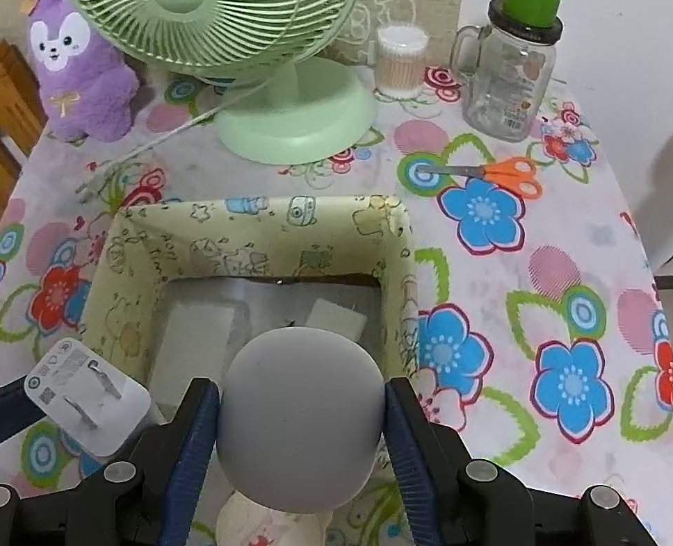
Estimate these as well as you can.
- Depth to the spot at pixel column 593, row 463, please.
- Estimated at 0.262 m.
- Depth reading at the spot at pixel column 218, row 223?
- Maybe 0.269 m.
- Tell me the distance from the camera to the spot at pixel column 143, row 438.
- About 0.085 m from the camera.
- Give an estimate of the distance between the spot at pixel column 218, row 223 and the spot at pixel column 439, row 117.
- They're about 0.286 m apart.
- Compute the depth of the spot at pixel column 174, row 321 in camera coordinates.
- Close to 0.287 m.
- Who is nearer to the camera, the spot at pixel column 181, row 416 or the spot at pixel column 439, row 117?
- The nearer one is the spot at pixel column 181, row 416.
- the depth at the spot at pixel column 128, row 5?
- 0.216 m from the camera.
